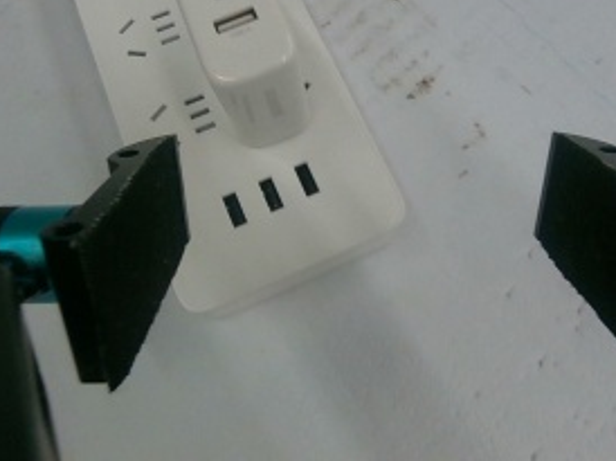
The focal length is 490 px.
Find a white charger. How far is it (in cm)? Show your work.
Location: (239, 28)
Opposite edges: (201, 62), (288, 27)
Apparent size = √((288 − 201)² + (62 − 27)²) = 94 px
Actual size ≈ 2.7 cm
Depth = focal length × actual size / apparent size = 490 × 2.7 / 94 = 14.1 cm
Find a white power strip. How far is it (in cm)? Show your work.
Location: (295, 201)
Opposite edges: (117, 123), (327, 50)
Apparent size = √((327 − 117)² + (123 − 50)²) = 222 px
Actual size ≈ 8.6 cm
Depth = focal length × actual size / apparent size = 490 × 8.6 / 222 = 19.0 cm
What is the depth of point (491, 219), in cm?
20.4
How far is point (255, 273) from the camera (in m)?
0.17
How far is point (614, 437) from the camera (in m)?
0.18
